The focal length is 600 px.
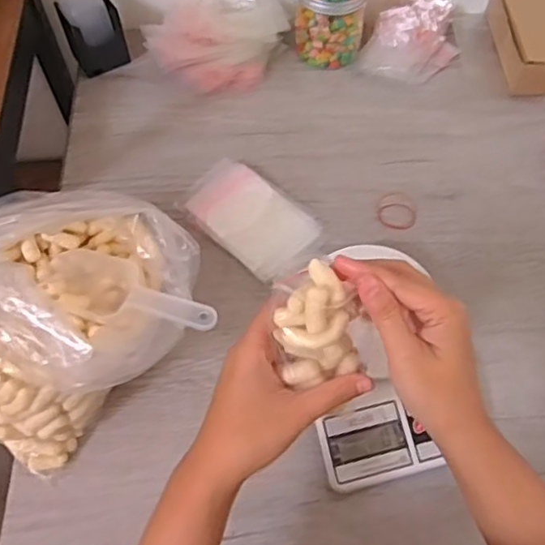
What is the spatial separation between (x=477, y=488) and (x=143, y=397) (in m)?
0.332

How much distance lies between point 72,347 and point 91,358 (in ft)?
0.056

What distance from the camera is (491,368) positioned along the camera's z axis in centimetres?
59.2

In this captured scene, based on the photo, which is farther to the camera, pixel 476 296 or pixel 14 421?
pixel 476 296

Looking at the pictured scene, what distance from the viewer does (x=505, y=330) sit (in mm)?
599

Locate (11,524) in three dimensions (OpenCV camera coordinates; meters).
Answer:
(-0.215, 0.207, 0.547)

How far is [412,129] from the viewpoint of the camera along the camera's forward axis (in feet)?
2.384

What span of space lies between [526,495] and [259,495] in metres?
0.252

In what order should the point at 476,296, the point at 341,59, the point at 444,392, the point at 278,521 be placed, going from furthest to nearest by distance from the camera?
1. the point at 341,59
2. the point at 476,296
3. the point at 278,521
4. the point at 444,392

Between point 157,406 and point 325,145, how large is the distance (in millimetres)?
348

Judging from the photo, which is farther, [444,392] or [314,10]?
[314,10]

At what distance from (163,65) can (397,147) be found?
0.307 metres

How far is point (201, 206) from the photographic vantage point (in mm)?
668

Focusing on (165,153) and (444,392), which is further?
(165,153)

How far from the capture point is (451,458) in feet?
1.172

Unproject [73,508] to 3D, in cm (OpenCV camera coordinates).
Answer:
(-16.6, 19.7, 54.9)

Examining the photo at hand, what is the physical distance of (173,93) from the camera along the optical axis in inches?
29.69

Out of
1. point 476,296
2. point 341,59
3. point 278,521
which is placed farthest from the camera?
point 341,59

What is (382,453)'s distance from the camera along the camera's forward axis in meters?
0.544

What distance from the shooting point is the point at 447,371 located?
0.347 m

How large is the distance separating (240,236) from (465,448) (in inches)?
14.51

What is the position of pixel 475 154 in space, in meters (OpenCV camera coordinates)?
(0.247, -0.144, 0.704)

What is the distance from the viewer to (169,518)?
0.363 meters
